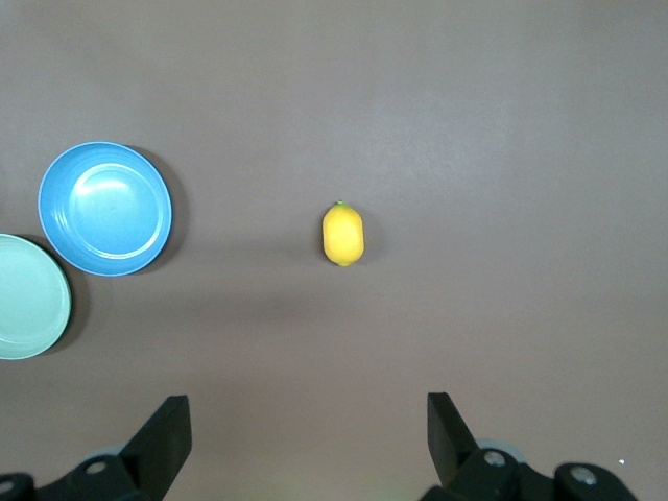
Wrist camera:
How long would the yellow lemon at pixel [341, 221] be if I held it up to a ruler? Roughly is fine.
Roughly 9 centimetres.
What's the minimum gripper opening that fits around the blue plate at pixel [105, 206]? Roughly is fine.
20 centimetres or so.
need width of the yellow lemon at pixel [341, 221]
Roughly is fine.
Around 5 centimetres across.
How far away does the yellow lemon at pixel [341, 221] sit from the point where this was shot? Roughly is fine.
Roughly 55 centimetres.
how far is the yellow lemon at pixel [341, 221] from the blue plate at pixel [105, 206] in real life
Roughly is fine.
Just about 36 centimetres.
